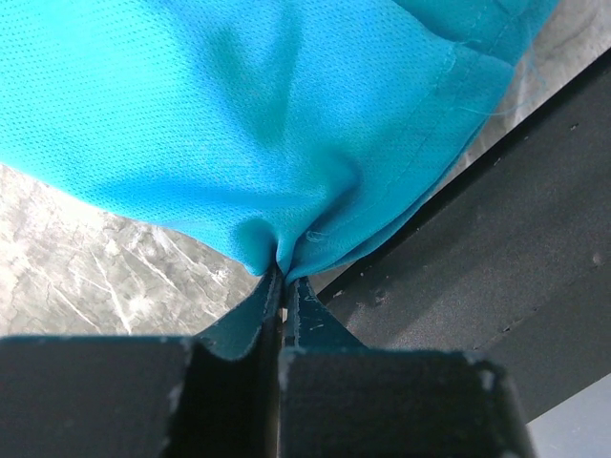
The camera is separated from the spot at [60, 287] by 0.156 meters.
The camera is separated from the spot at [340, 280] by 0.152 meters.
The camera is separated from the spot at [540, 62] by 0.123 meters.
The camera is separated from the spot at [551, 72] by 0.124 meters.
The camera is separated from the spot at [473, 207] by 0.140 meters.
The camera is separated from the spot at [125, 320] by 0.161 meters.
